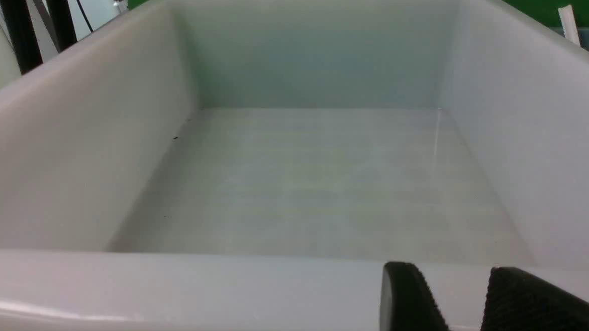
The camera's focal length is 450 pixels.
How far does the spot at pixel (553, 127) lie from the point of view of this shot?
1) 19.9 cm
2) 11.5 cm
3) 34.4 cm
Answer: 3
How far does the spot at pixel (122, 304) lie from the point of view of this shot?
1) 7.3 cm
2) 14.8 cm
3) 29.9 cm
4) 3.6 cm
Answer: 2
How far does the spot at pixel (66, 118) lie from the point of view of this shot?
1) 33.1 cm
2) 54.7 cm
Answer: 1
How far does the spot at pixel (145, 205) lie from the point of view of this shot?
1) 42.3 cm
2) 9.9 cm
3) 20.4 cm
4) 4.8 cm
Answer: 1
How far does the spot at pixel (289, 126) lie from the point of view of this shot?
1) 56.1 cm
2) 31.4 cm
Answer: 1
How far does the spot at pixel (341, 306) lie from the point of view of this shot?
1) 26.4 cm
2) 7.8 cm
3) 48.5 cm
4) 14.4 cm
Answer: 4
